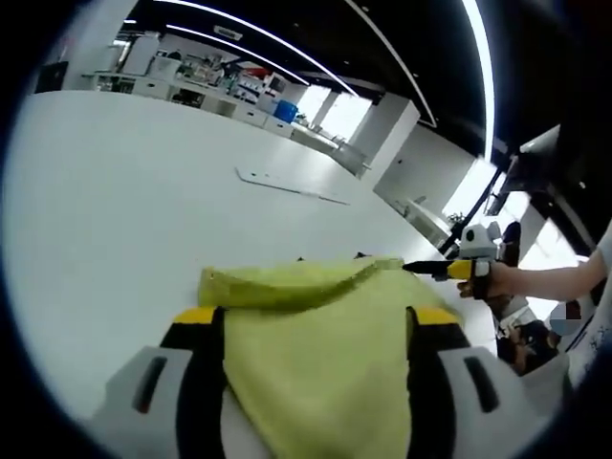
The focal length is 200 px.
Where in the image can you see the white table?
(115,210)

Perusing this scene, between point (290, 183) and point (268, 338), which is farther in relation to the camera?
point (290, 183)

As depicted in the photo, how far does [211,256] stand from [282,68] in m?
7.104

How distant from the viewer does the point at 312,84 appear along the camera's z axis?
226.23 inches

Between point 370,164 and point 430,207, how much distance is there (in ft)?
5.922

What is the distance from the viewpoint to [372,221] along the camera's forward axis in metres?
0.511

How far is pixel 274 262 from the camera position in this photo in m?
0.202

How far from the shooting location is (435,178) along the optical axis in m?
4.183

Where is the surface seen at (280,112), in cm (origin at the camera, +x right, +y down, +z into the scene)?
(-42.9, -144.8, 228.8)

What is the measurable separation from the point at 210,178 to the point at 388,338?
1.017 feet

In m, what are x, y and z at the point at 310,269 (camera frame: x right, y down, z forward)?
(-0.004, 0.045, 0.201)

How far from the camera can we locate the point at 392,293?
256 millimetres

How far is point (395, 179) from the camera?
484.7cm

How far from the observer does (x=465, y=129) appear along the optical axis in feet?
10.297

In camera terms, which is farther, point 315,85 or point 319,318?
point 315,85

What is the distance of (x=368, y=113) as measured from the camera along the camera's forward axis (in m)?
4.740

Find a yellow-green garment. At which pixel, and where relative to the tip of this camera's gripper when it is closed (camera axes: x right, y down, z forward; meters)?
[316, 363], offset (0.004, 0.051, -0.003)

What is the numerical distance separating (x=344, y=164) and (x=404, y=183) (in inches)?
102.21

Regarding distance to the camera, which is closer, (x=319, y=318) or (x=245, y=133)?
(x=319, y=318)
